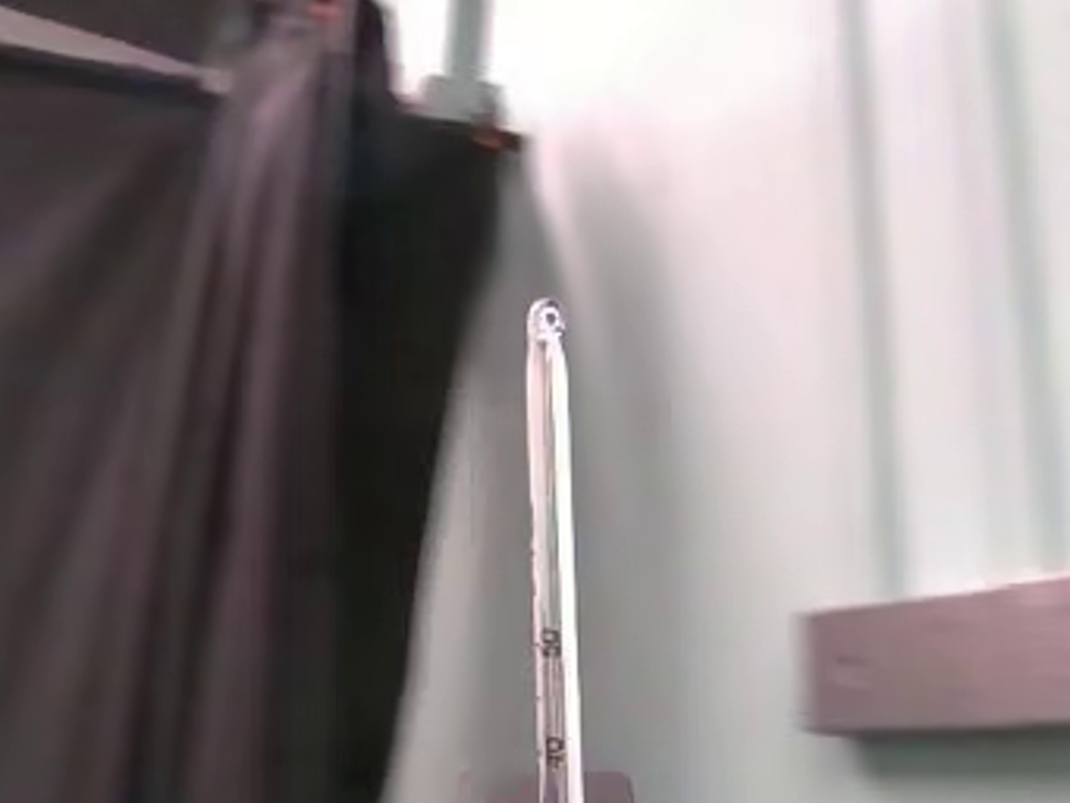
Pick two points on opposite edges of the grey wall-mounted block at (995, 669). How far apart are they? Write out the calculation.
Physical size ≈ 8.5 cm
Endpoints: (993, 588), (997, 729)
Size in the image = √((997 − 993)² + (729 − 588)²) = 141 px
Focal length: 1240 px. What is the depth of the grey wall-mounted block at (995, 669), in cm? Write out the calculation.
Depth = focal length × physical size ÷ size in the image = 1240 × 8.5 ÷ 141 = 74.8 cm
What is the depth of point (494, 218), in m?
1.50
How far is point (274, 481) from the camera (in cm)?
103.4
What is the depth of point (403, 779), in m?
1.39
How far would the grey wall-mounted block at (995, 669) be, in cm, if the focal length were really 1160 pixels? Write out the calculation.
Depth = focal length × physical size ÷ size in the image = 1160 × 8.5 ÷ 141 = 69.9 cm
